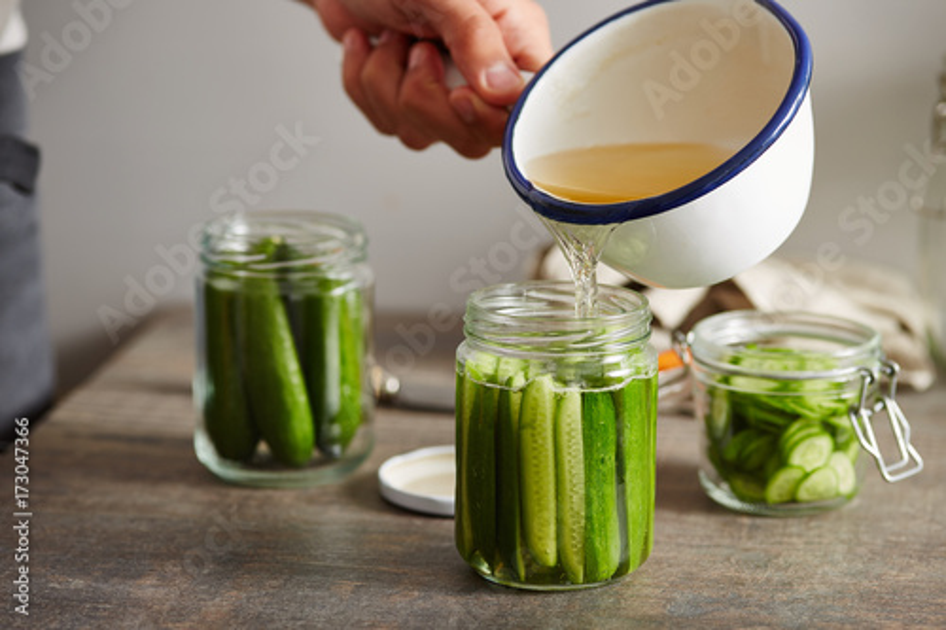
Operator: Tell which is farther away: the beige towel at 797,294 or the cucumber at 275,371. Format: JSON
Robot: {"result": "beige towel"}
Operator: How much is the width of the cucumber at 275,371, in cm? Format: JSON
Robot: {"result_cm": 2.7}
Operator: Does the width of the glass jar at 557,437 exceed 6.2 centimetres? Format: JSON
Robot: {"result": true}
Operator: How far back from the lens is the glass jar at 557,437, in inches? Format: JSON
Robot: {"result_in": 29.6}
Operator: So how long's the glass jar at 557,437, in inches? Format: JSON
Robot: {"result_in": 5.1}
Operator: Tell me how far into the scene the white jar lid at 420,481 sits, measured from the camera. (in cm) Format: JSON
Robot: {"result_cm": 89.8}
